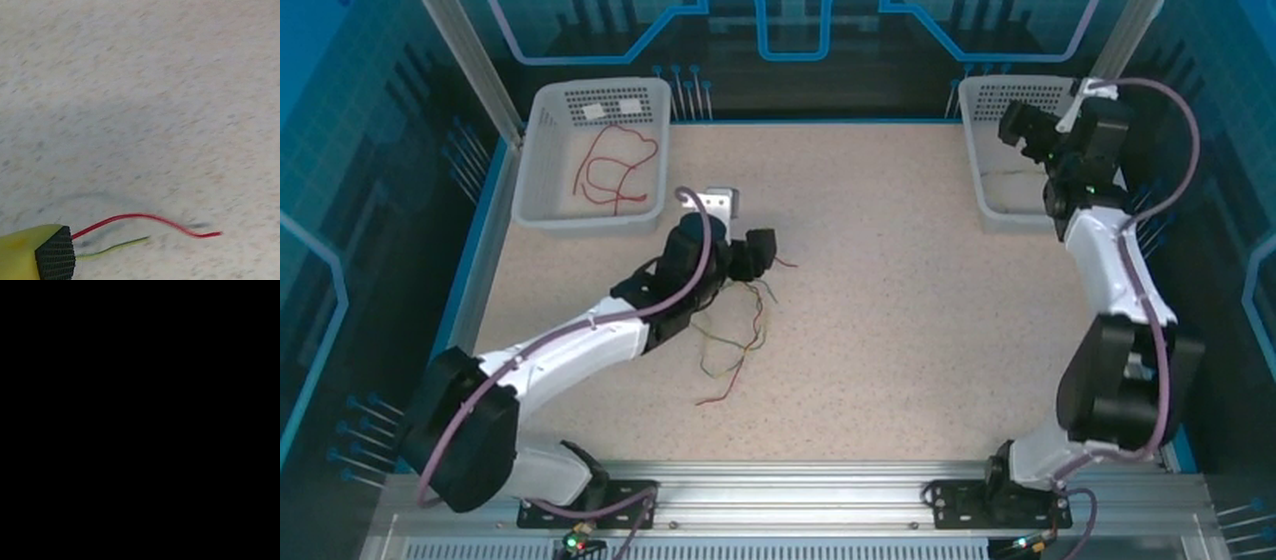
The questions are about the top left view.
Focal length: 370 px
Query: If I'm looking through this camera, how far away is the surface at x=172, y=61?
Result: 366 millimeters
Query: Find out if the surface at x=116, y=70 is farther than 750 millimeters from the camera
Result: Nope
Query: How much distance separates the camera from the surface at x=124, y=108?
Result: 329 millimeters
Query: Depth estimate for the surface at x=158, y=128, please.
Result: 323 millimeters
Query: I'd like the distance from the camera to the surface at x=121, y=137.
Result: 314 millimeters
